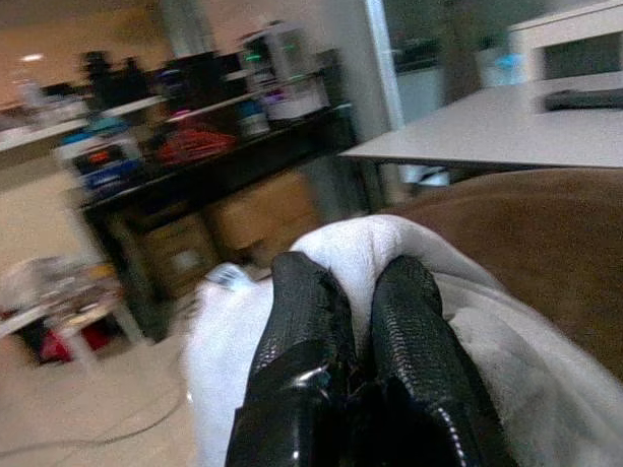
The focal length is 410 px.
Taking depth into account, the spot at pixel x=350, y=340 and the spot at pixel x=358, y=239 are 2.6 cm apart.
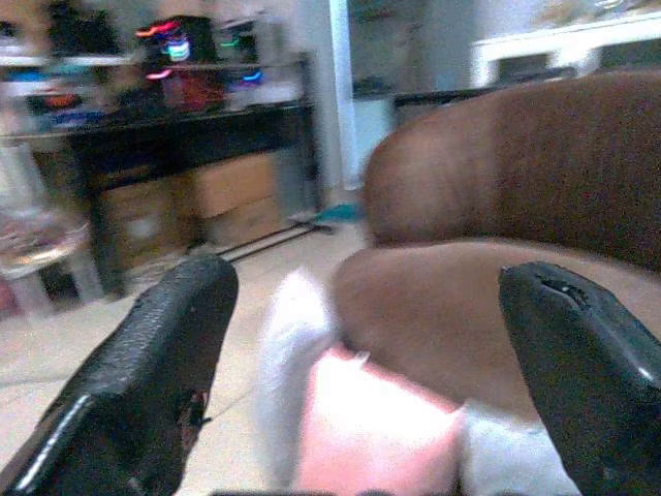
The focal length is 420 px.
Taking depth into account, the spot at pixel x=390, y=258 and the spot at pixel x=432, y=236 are 17.9 cm apart.
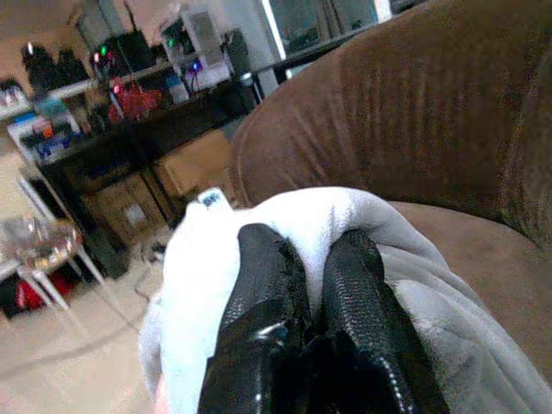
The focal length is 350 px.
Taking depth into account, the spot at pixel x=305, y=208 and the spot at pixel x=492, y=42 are 58.6 cm apart.
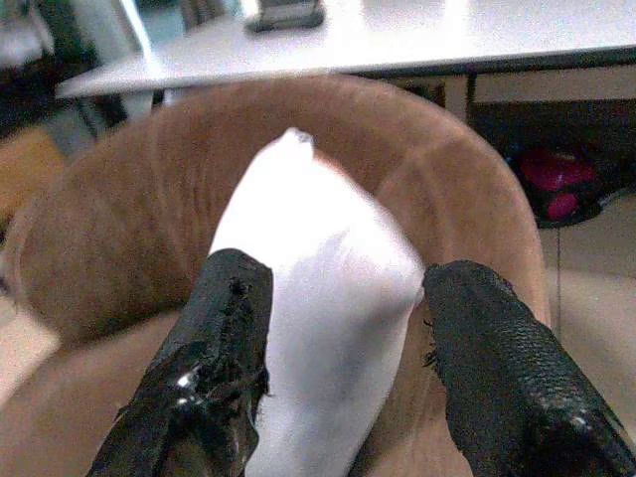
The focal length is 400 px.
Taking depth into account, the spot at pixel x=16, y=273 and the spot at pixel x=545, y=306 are 75.4 cm apart.
